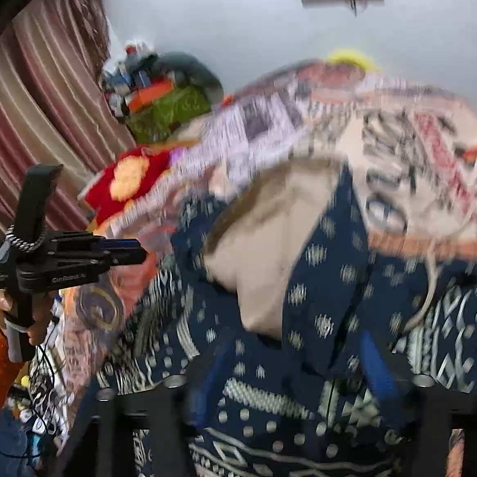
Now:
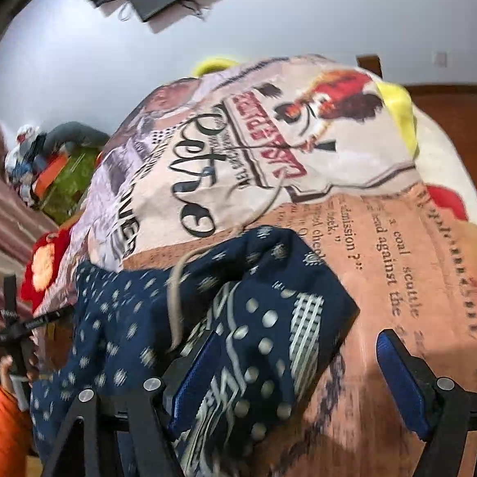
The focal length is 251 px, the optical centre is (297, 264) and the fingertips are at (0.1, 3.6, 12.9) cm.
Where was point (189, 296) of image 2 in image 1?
[440, 289]
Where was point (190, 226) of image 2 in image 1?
[378, 215]
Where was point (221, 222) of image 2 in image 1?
[415, 227]
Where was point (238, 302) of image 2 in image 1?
[468, 307]
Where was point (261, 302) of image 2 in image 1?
out of view
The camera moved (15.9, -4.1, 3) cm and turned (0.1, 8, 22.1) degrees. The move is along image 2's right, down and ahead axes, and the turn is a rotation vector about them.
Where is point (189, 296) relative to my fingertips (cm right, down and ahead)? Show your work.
Same point in image 1: (440, 289)
Lens distortion: too large to triangulate
Depth by eye ~ 15.8 cm
Right of the camera ~ -7.3 cm
Down from the camera ~ 2.2 cm
Offset = (right, down, depth) - fingertips = (-7.3, 2.2, 15.8) - (0.1, 3.6, 12.9) = (-7.4, -1.4, 2.9) cm
Between the fingers? no
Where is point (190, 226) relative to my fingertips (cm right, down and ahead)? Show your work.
Same point in image 1: (378, 215)
Lens distortion: too large to triangulate
Depth by eye ~ 28.4 cm
Right of the camera ~ -13.1 cm
Down from the camera ~ -4.8 cm
Offset = (right, down, depth) - fingertips = (-13.1, -4.8, 28.4) - (0.1, 3.6, 12.9) = (-13.2, -8.4, 15.5) cm
Between the fingers? no
